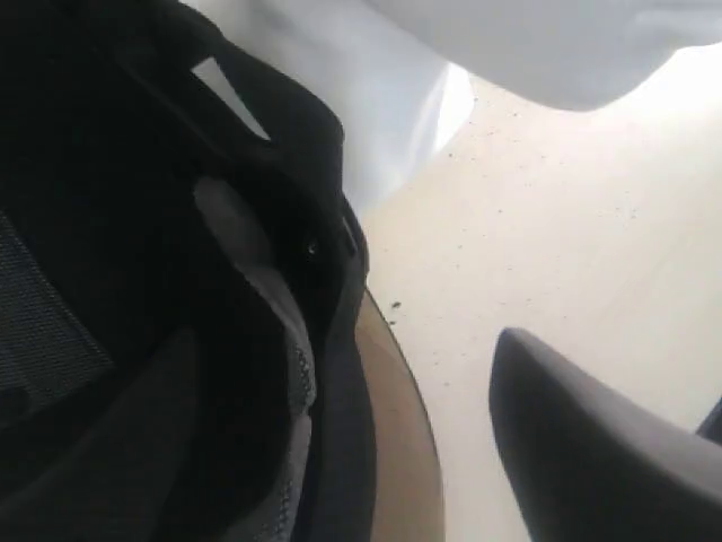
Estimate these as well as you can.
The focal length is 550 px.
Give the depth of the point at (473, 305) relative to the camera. Around 31.7 centimeters.
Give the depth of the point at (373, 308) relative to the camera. Around 30.2 centimeters.
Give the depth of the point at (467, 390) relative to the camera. Around 30.0 centimeters.
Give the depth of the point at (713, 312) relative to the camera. Around 35.6 centimeters.
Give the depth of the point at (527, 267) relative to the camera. Around 33.3 centimeters.
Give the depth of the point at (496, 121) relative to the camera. Around 36.2 centimeters.
